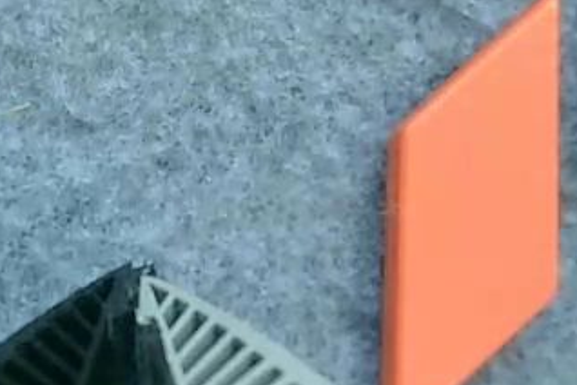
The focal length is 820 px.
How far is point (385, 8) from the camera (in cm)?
13.8
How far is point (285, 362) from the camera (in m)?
0.10
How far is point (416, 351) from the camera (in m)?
0.13
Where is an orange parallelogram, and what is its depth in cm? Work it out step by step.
Pixel: (470, 235)
Opposite edges: (389, 211), (558, 218)
Apparent size = √((558 - 389)² + (218 - 211)²) = 169 px
Actual size ≈ 2.6 cm
Distance = focal length × actual size / apparent size = 820 × 2.6 / 169 = 12.6 cm
